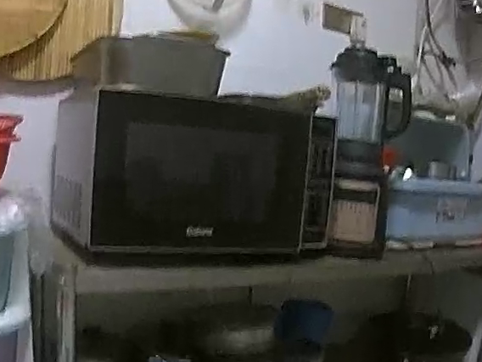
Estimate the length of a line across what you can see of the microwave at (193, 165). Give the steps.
True size ≈ 25.7 cm
Edges: (186, 254), (199, 98)
Size in the image = √((199 − 186)² + (254 − 98)²) = 157 px
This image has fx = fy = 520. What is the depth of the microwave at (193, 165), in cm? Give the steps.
Depth = focal length × true size ÷ size in the image = 520 × 25.7 ÷ 157 = 85.1 cm
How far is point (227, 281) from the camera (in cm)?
87.9
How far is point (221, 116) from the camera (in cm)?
83.5
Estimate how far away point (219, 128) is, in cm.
83.7
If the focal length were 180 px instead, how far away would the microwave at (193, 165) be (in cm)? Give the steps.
Depth = focal length × true size ÷ size in the image = 180 × 25.7 ÷ 157 = 29.5 cm
